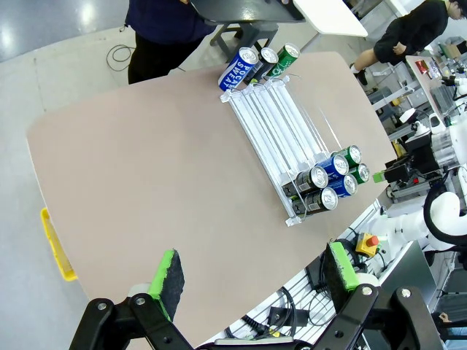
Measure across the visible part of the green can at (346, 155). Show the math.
True span ≈ 5.1 cm
Opposite edges: (344, 148), (351, 167)
Span in the image = sqrt((351 - 344)^2 + (167 - 148)^2) = 20 px
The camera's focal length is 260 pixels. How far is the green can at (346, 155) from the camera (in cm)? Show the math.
Depth = focal length * true span / span in the image = 260 * 5.1 / 20 = 66.3 cm
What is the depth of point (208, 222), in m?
0.570
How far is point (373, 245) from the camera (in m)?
0.867
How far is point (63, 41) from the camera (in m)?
1.366
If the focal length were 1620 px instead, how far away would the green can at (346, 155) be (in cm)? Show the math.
Depth = focal length * true span / span in the image = 1620 * 5.1 / 20 = 413.1 cm
